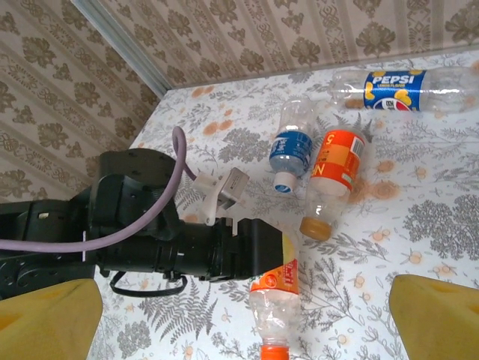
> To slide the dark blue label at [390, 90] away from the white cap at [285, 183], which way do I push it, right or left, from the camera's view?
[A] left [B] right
B
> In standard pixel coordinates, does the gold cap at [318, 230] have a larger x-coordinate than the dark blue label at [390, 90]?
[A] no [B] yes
A
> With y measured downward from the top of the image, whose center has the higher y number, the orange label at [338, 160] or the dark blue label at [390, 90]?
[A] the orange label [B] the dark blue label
A
